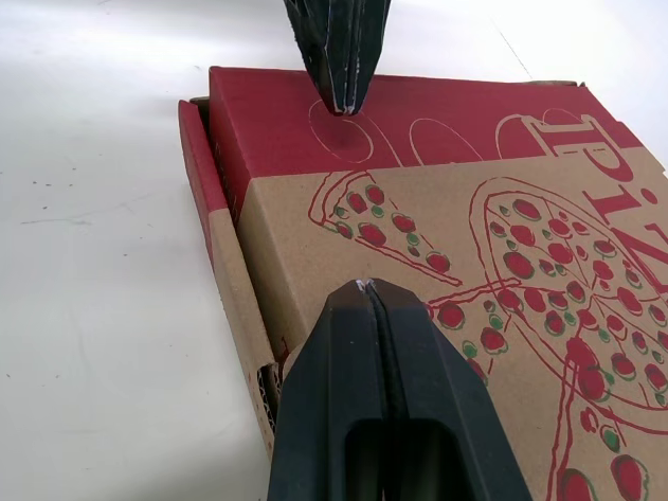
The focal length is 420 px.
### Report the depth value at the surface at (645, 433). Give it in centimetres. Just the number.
11.5

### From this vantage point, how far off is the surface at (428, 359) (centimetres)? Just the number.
6.7

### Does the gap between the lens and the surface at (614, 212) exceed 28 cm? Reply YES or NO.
NO

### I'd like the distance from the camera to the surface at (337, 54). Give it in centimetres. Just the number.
11.5

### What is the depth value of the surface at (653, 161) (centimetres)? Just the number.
20.8

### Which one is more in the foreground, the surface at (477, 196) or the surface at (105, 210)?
surface at (477, 196)

